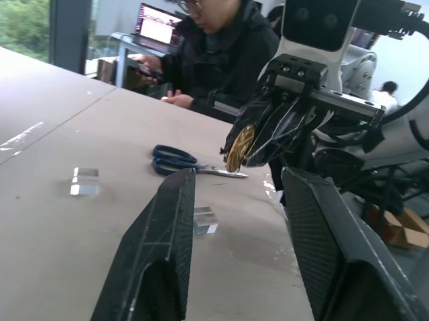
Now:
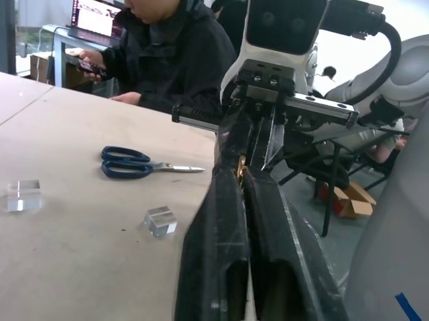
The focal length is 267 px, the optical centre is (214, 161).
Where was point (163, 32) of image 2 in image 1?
[219, 41]
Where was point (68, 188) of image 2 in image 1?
[121, 179]
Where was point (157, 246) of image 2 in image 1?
[198, 244]
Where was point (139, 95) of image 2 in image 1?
[191, 99]
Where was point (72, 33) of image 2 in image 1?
[136, 40]
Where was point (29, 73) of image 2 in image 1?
[95, 75]
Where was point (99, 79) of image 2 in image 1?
[155, 83]
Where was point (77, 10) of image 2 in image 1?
[142, 19]
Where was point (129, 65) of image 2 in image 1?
[183, 71]
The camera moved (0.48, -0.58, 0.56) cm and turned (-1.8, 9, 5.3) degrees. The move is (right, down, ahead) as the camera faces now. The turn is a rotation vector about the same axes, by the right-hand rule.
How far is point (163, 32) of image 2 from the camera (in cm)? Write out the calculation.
Match in image 1: (219, 41)
Lens distortion: small
With the camera's turn undone = (219, 41) rotated by (1.8, -9, -5.3) degrees = (165, 31)
Parallax in x = 165 − 163 = 2 px, too small to triangulate
Depth ≈ 84.3 cm
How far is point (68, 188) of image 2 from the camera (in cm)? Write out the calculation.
Match in image 1: (121, 179)
Lens distortion: small
With the camera's turn undone = (121, 179) rotated by (1.8, -9, -5.3) degrees = (73, 183)
Parallax in x = 73 − 68 = 5 px, too small to triangulate
Depth ≈ 32.5 cm
